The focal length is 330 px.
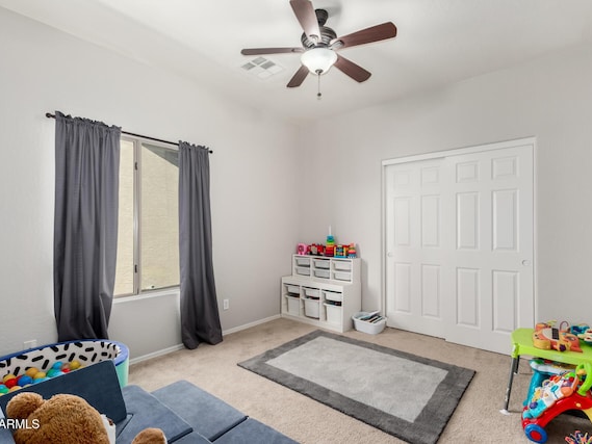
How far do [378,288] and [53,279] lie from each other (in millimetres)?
3193

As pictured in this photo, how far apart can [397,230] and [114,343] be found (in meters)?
3.02

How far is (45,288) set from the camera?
245cm

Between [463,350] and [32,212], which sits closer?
[32,212]

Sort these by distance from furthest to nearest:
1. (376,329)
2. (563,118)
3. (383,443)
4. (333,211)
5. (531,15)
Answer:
(333,211) > (376,329) > (563,118) > (531,15) > (383,443)

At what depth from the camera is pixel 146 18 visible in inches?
93.7

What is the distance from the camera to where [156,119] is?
3.12 meters

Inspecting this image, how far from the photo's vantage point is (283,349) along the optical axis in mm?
3181

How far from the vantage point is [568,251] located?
275 centimetres

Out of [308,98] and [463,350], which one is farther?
[308,98]

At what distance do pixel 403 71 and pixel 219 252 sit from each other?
2651 millimetres

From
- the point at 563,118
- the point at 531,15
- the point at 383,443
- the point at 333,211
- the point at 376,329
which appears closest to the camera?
the point at 383,443

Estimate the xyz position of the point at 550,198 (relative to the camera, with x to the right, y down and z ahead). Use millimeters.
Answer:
(2211, -207, 2834)

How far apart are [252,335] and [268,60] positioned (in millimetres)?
2805

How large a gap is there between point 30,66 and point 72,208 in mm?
1055

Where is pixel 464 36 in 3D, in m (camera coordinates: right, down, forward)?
(1.33, -1.46, 2.58)

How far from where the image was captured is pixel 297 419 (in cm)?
207

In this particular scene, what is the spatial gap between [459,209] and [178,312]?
3.05 m

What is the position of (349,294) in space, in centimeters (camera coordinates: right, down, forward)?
(62, 86, 386)

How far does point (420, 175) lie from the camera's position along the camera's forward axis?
145 inches

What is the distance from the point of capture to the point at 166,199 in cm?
325

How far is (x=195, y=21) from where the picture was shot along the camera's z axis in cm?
240

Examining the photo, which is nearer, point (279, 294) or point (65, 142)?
point (65, 142)
